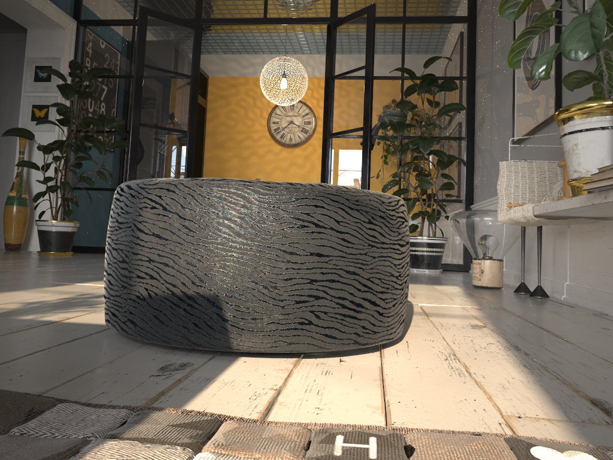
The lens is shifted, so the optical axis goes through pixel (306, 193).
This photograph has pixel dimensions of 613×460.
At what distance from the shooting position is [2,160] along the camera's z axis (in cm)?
568

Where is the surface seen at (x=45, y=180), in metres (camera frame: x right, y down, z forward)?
(-2.22, -0.11, 4.50)

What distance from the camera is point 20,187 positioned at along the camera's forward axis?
195 inches

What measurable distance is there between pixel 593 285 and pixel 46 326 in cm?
200

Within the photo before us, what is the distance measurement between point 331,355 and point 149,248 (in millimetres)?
421

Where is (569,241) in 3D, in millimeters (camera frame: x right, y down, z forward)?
(1210, 221, 2442)

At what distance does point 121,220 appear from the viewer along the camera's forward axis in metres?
1.10

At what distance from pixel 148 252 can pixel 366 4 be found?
15.1 ft

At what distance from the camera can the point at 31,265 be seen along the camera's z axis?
325 centimetres

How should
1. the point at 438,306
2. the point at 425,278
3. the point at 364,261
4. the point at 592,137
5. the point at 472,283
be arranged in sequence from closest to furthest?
the point at 364,261 < the point at 592,137 < the point at 438,306 < the point at 472,283 < the point at 425,278

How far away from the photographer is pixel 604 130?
152 cm

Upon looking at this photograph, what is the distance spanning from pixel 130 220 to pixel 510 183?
1.96 metres

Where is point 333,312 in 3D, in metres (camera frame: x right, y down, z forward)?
(0.05, 0.23, 1.00)

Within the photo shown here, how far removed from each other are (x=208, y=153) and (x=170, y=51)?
2967mm

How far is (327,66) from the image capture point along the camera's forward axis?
16.7 feet

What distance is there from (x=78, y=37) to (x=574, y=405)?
18.8 ft

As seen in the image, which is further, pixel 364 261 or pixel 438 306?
pixel 438 306

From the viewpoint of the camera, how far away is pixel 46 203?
5166 mm

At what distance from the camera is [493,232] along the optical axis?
2.81 metres

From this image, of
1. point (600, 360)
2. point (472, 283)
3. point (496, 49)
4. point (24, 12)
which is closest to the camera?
point (600, 360)

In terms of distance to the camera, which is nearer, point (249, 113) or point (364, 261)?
point (364, 261)

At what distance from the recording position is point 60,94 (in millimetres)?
5257

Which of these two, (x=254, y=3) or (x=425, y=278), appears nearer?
(x=425, y=278)
